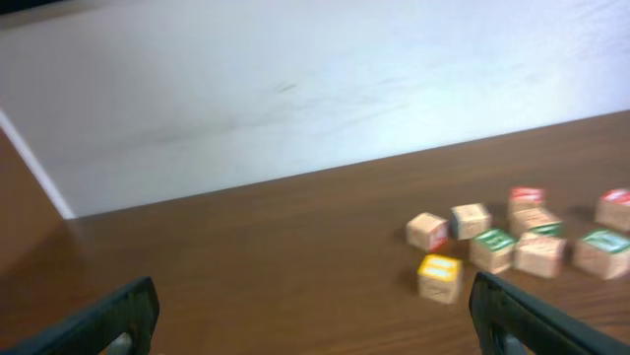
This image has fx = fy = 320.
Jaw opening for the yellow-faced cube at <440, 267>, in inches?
1.6
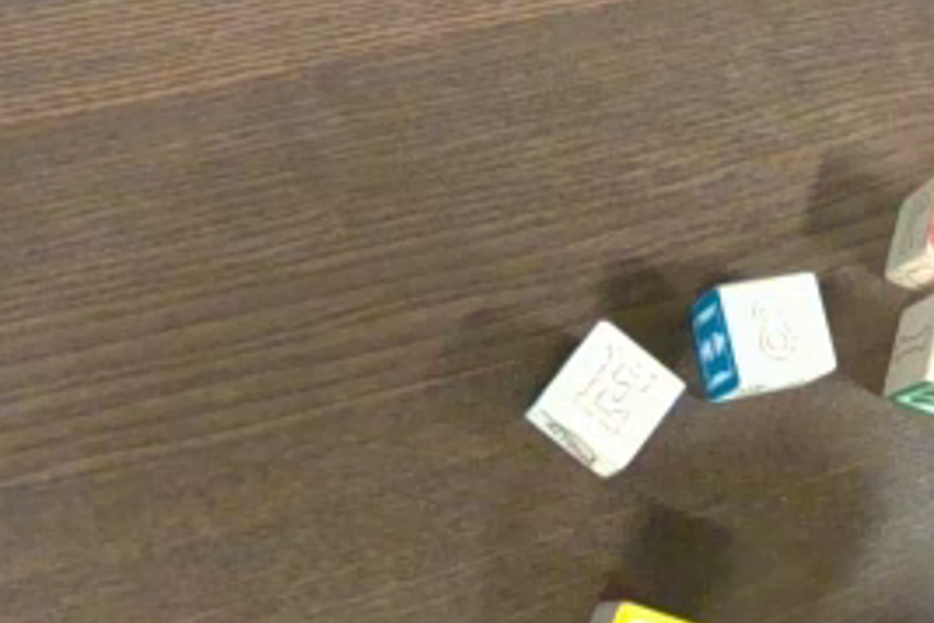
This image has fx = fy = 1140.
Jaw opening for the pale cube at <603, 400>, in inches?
1.1
